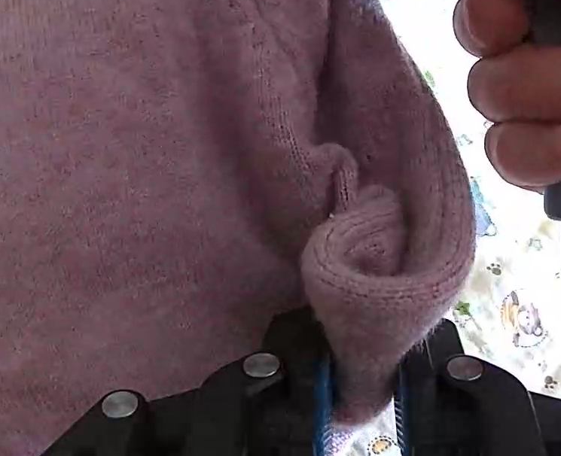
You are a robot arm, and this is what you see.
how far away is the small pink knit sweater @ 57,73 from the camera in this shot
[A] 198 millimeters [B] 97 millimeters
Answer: [B] 97 millimeters
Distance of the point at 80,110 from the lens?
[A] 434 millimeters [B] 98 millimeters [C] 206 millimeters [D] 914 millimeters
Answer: [B] 98 millimeters
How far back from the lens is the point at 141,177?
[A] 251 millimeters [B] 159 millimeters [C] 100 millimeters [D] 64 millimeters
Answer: [C] 100 millimeters
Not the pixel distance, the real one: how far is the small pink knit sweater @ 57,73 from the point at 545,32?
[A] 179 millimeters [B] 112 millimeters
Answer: [B] 112 millimeters
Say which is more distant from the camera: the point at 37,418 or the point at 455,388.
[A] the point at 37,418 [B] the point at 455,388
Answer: [A] the point at 37,418
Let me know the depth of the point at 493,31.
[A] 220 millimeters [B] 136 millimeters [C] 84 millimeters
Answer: [C] 84 millimeters
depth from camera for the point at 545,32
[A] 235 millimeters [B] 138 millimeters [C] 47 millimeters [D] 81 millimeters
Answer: [D] 81 millimeters
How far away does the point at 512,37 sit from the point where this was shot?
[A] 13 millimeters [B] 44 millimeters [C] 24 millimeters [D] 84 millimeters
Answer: [D] 84 millimeters
